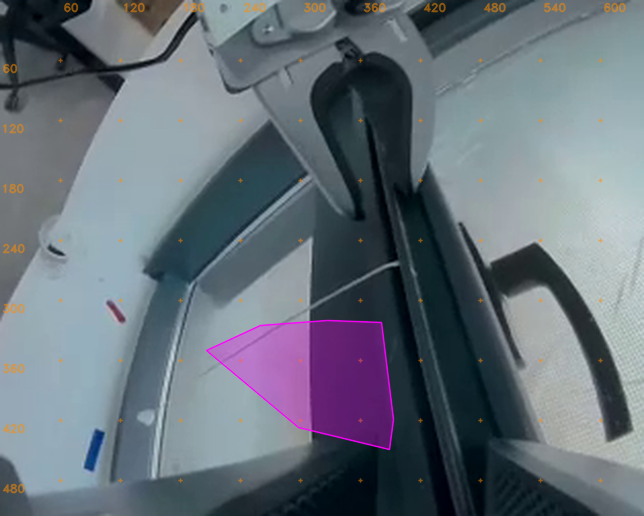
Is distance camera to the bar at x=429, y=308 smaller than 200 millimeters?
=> yes
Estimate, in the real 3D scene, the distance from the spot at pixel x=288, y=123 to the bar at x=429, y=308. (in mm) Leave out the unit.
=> 125
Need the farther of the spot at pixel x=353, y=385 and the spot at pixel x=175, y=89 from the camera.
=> spot at pixel x=175, y=89
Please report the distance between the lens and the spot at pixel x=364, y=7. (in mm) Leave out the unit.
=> 151
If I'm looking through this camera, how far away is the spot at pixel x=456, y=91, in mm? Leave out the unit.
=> 398
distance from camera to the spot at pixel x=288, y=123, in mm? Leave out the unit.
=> 172
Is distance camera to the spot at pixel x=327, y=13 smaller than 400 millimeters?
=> yes
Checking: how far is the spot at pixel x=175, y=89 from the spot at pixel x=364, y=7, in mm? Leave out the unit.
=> 501
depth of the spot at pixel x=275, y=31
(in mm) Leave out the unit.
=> 151
